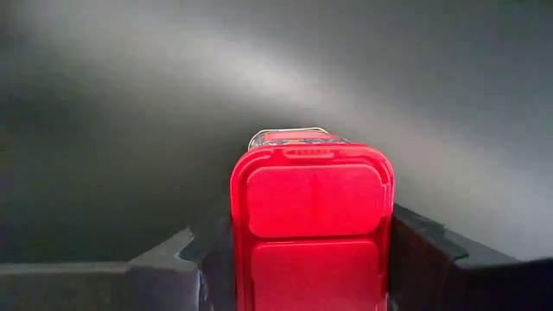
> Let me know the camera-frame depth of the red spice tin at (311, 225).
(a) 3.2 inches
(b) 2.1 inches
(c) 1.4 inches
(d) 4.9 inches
(a) 3.2 inches
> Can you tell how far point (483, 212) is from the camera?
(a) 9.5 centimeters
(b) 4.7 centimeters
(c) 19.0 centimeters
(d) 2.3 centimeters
(c) 19.0 centimeters
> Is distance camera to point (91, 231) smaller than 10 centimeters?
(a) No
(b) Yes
(a) No
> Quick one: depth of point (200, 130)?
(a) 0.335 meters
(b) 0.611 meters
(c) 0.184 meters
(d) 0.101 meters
(c) 0.184 meters
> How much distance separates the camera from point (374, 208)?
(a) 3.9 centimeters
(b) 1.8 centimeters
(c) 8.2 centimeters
(c) 8.2 centimeters
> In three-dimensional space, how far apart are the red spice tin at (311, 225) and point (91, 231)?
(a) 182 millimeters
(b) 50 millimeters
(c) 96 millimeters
(a) 182 millimeters
